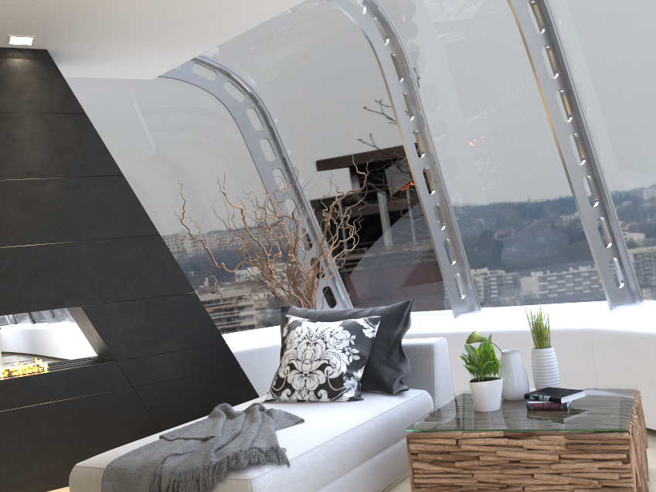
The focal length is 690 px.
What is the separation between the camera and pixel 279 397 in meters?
4.01

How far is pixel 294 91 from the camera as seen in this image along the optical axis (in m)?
6.02

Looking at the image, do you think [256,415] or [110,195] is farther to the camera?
[110,195]

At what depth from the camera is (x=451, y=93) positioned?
201 inches

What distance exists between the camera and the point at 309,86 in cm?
590

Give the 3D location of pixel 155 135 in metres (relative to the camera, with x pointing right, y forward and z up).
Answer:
(-1.47, 5.88, 0.94)

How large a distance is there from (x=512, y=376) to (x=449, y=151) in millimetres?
2276

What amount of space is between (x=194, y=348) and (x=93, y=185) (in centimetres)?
133

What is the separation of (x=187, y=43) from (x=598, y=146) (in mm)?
2892

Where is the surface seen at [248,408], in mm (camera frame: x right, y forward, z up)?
(-434, 3724, -885)

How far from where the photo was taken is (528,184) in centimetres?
498

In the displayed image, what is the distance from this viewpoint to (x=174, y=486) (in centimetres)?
284

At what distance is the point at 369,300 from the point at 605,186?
8.08 feet

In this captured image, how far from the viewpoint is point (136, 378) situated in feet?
15.5

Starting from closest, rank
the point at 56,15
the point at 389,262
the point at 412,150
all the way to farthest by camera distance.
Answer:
1. the point at 56,15
2. the point at 412,150
3. the point at 389,262

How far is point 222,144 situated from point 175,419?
2524mm

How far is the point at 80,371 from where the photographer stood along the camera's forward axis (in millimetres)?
4554

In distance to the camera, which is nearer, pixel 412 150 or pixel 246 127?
pixel 412 150

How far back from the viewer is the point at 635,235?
4.51 metres

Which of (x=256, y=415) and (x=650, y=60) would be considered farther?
(x=650, y=60)

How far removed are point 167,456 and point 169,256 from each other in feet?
7.04

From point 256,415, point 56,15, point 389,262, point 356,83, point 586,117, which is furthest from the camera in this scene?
point 389,262

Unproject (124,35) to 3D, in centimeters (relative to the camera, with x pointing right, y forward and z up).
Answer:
(-134, 456, 139)
